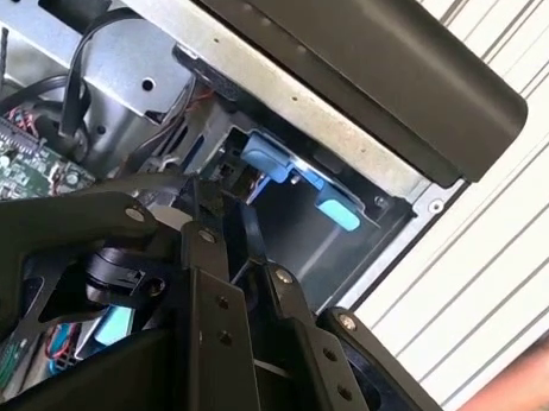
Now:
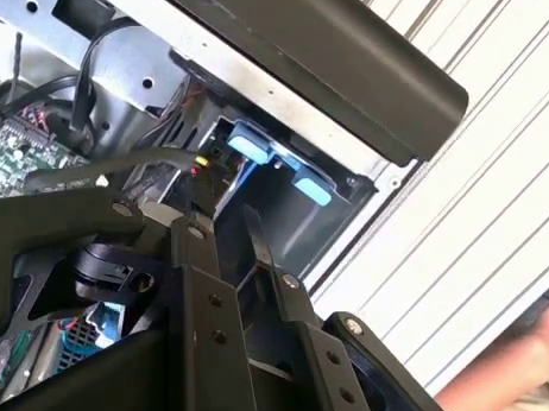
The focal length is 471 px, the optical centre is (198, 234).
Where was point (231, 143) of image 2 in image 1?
[244, 157]
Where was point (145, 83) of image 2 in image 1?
[145, 85]
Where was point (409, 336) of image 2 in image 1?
[427, 353]
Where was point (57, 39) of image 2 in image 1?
[45, 33]
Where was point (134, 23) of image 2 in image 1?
[133, 14]
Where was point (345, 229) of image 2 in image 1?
[375, 259]
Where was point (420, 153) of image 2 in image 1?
[467, 173]
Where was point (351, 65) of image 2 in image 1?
[391, 68]
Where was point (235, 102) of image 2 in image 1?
[249, 108]
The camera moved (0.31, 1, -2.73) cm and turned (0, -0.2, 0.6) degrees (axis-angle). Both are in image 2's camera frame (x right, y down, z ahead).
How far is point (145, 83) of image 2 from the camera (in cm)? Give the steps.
Match in image 1: (145, 85)
Lens distortion: small
With the camera's turn undone = (145, 85) rotated by (0, 0.2, -0.6) degrees = (145, 86)
Disparity in y = 86 − 83 = 3 px, too small to triangulate
Estimated depth ≈ 22.9 cm
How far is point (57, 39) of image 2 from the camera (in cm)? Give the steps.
Match in image 1: (45, 33)
Lens distortion: small
With the camera's turn undone = (45, 33) rotated by (0, 0.2, -0.6) degrees = (45, 35)
Disparity in x = 45 − 57 = -12 px
Pixels from centre = 45 − 198 = -153 px
Depth = (focal length × move right − pixels from centre × move ahead) / disparity = (471 × 0.31 − (-153) × (-2.73)) / (-12) = (146.01 − 417.69) / (-12) = -271.68 / (-12) = 22.6 cm
